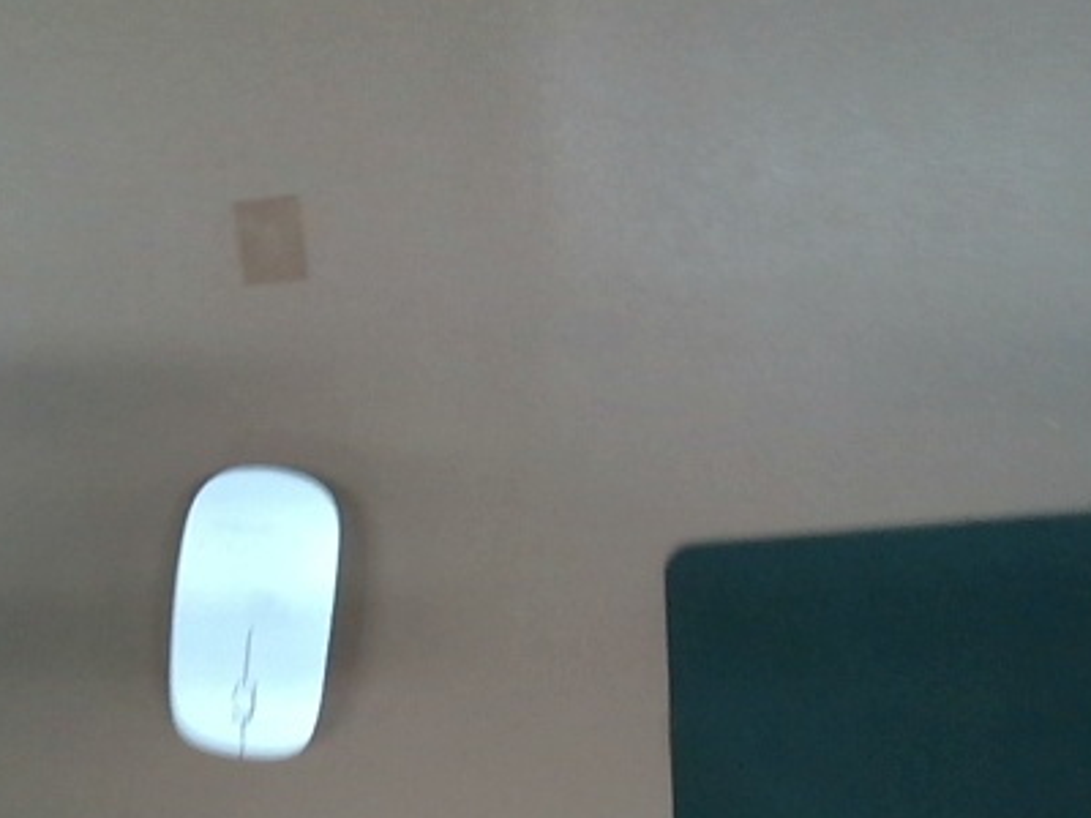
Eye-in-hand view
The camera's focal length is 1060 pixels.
| grip width for the mouse near <255, 573> (cm) | 5.9 |
| the mouse near <255, 573> length estimate (cm) | 11.4 |
